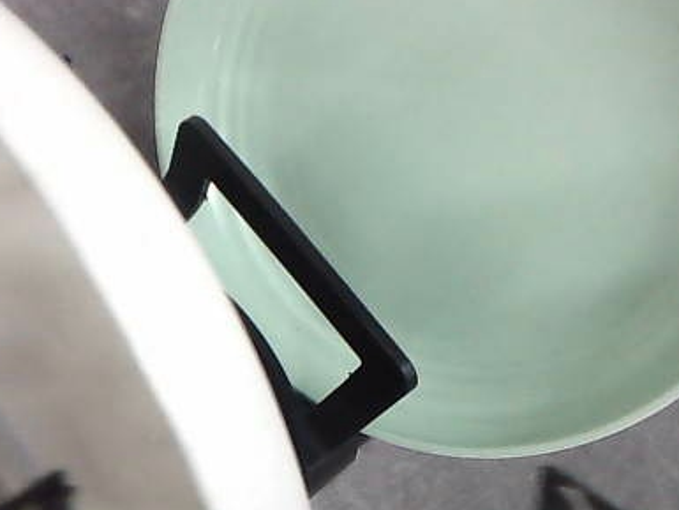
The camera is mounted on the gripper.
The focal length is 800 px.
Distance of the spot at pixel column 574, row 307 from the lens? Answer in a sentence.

I'd estimate 9.9 inches.

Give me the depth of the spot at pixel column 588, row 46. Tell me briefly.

9.4 inches or so.

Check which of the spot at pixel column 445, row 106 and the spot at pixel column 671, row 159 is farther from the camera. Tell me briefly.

Farther: the spot at pixel column 445, row 106

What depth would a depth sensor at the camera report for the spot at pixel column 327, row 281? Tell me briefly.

9.3 inches from the camera.

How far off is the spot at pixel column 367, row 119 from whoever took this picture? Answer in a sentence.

It's 10.9 inches away.

